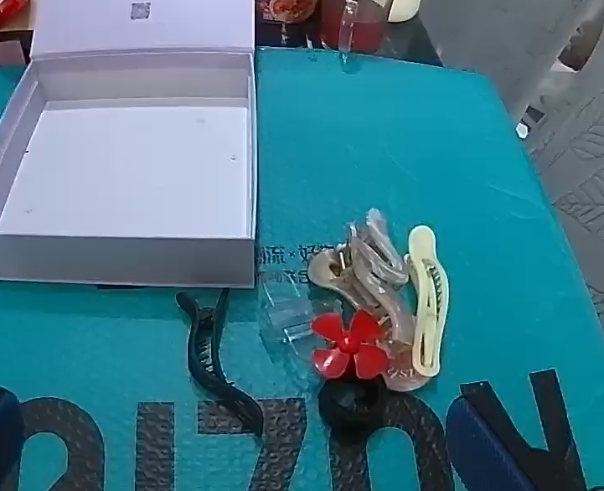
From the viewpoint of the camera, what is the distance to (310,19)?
2.074 feet

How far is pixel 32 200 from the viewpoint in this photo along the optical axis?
39.6 cm

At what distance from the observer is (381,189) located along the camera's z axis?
44.9 centimetres

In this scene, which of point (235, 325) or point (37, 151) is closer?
point (235, 325)

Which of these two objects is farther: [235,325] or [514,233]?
[514,233]

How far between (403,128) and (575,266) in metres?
0.212

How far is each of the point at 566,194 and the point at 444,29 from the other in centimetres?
48.8

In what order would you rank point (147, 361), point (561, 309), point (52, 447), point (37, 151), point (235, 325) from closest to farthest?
point (52, 447), point (147, 361), point (235, 325), point (561, 309), point (37, 151)

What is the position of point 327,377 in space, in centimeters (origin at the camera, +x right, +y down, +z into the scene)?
(1.7, 8.2, 31.3)

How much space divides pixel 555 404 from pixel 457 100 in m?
0.330

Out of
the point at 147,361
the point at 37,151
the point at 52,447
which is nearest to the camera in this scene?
the point at 52,447

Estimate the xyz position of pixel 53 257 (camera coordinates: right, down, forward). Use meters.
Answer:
(-0.174, 0.009, 0.332)

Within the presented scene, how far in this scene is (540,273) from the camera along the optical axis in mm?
411

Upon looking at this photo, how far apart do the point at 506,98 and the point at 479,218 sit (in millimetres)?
421

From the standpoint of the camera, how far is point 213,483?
0.289 meters

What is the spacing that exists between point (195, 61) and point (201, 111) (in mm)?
49

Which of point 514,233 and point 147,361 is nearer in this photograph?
point 147,361

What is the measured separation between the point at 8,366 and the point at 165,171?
21.1cm

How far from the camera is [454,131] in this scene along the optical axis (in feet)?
1.640

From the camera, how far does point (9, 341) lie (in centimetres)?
32.2

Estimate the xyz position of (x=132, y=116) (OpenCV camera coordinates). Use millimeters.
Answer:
(-161, -125, 467)

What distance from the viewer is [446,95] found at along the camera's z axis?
20.81 inches

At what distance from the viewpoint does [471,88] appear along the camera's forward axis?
0.541 meters
